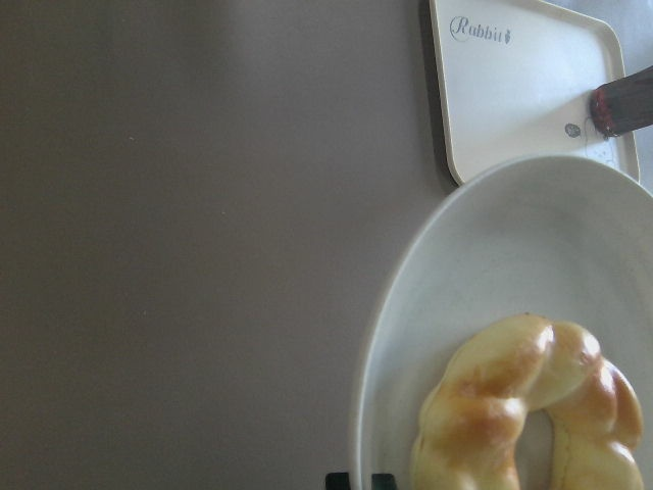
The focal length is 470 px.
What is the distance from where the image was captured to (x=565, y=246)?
0.211 meters

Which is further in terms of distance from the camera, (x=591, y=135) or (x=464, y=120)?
(x=591, y=135)

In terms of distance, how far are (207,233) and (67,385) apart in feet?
0.412

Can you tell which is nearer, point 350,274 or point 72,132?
point 72,132

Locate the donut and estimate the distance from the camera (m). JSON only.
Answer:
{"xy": [530, 408], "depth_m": 0.179}

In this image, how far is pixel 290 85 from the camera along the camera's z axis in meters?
0.374

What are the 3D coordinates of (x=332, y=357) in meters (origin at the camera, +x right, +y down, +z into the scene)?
(0.004, 0.084, 0.363)

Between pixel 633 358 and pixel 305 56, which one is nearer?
pixel 633 358

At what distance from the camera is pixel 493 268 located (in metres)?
0.200

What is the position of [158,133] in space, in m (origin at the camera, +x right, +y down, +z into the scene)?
(-0.114, -0.078, 0.322)

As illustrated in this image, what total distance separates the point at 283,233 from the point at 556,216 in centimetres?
20.1

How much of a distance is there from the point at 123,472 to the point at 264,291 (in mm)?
143

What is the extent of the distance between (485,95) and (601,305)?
0.315 m

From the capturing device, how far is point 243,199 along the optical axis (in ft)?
1.132

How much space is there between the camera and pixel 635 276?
0.719ft

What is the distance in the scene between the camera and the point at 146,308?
1.002 feet

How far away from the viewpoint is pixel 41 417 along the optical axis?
0.272 metres

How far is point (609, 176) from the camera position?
0.196m
